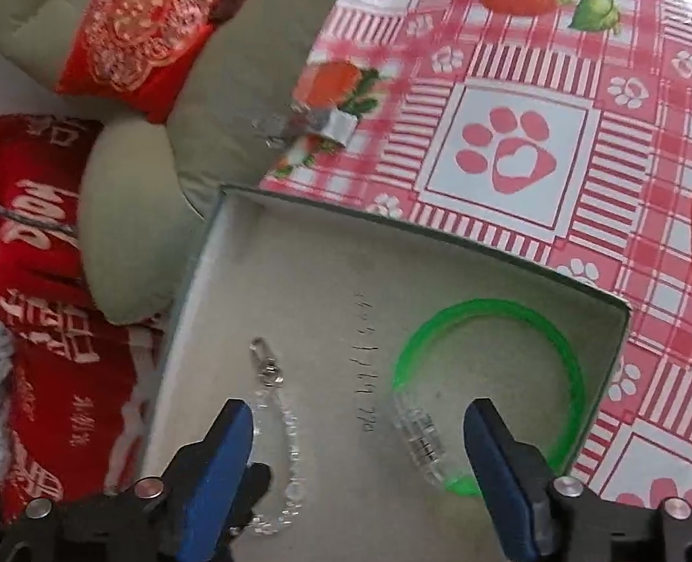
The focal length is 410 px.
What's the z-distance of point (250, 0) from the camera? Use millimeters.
497
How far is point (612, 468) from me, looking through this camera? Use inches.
4.7
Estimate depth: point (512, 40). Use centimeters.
17.2
